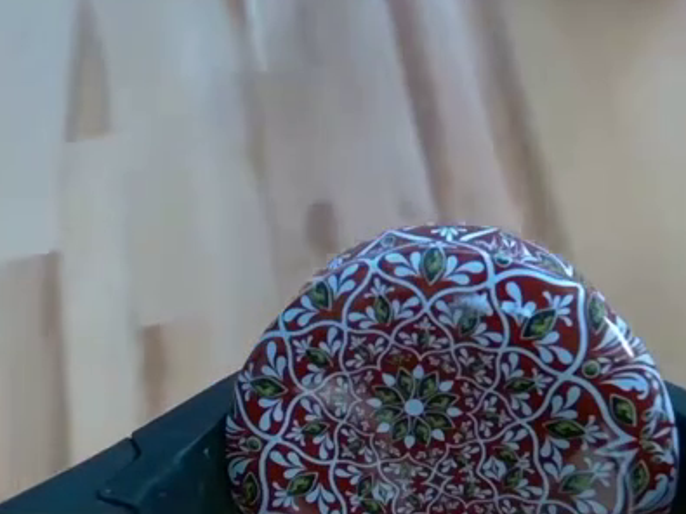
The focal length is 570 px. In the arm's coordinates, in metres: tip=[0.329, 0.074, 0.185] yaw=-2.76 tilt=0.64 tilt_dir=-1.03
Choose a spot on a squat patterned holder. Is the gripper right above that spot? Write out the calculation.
Squat patterned holder: pixel (454, 417)
Where the gripper would land: (448, 386)
Gap right in the image ≈ 0.001 m
Gap up in the image ≈ -0.008 m
Image right, in the arm's axes = (cos(yaw), sin(yaw)) = (cos(-2.76), sin(-2.76)) = (-0.928, -0.372)
Image up, in the arm's axes = (-sin(yaw), cos(yaw)) = (0.372, -0.928)
Move = gap right × image right + gap up × image up = 0.001 × (-0.928, -0.372) + (-0.008) × (0.372, -0.928) = (-0.004, 0.007) m
Goal = tip + move = (0.329, 0.074) + (-0.004, 0.007) = (0.325, 0.081) m
Length of the move = √((-0.004)² + 0.007²) = 0.008 m
Lined up (within 0.02 m)? 0.008 < 0.02, so yes
